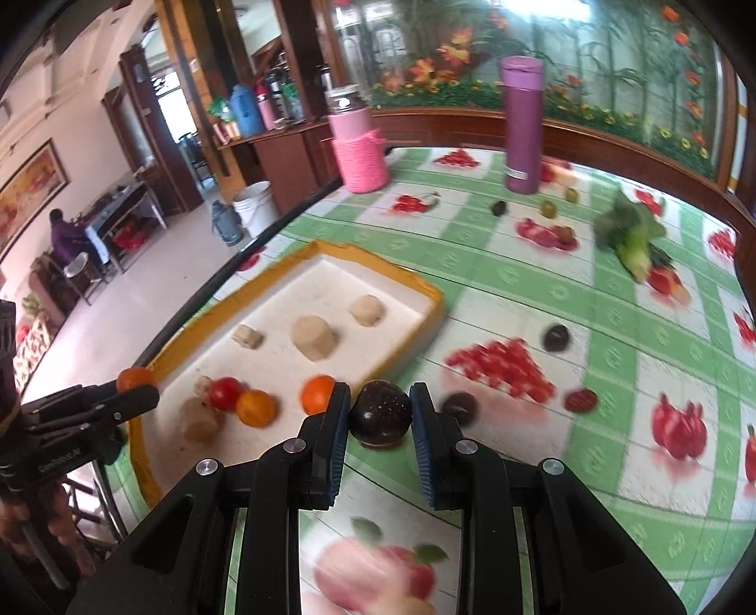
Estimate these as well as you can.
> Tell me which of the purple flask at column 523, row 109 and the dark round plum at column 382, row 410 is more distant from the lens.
The purple flask is more distant.
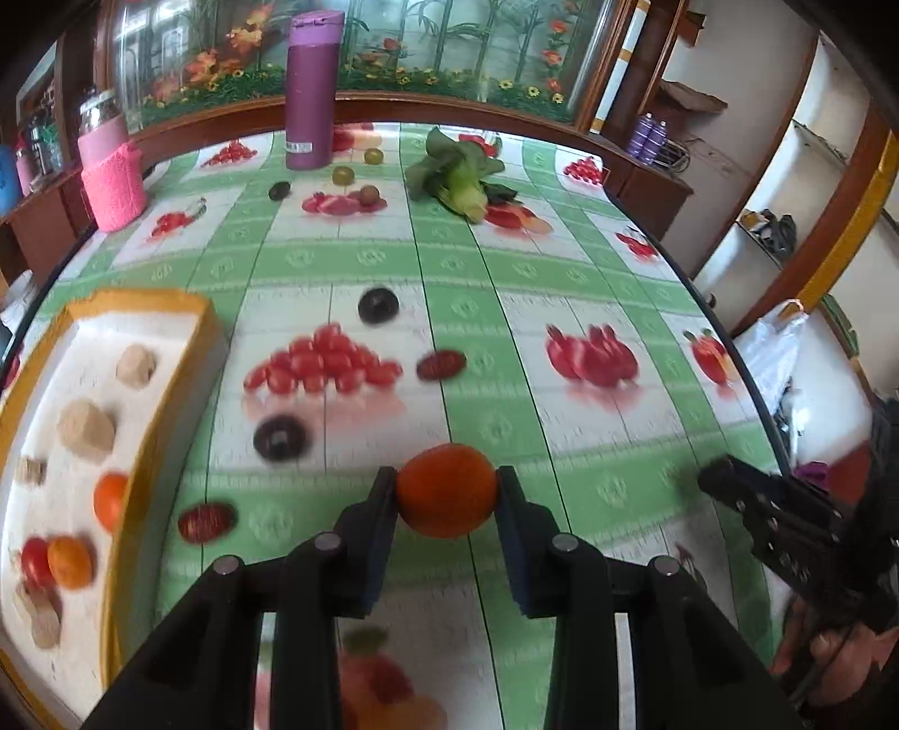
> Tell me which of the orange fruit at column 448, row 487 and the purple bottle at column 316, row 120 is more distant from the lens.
The purple bottle is more distant.
